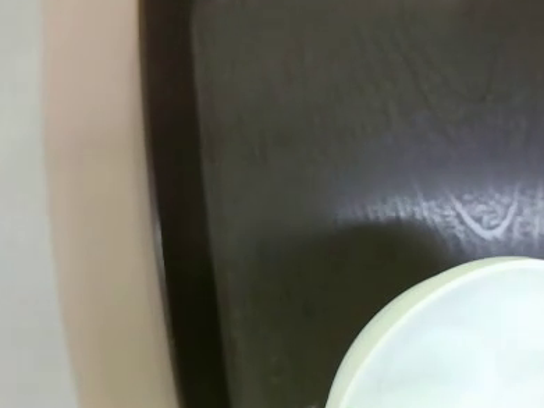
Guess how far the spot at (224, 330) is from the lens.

Looks like 24.0 centimeters.

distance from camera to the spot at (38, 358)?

Close to 24.4 centimeters.

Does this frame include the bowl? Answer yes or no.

Yes

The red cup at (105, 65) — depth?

I don't see the red cup anywhere in the frame.

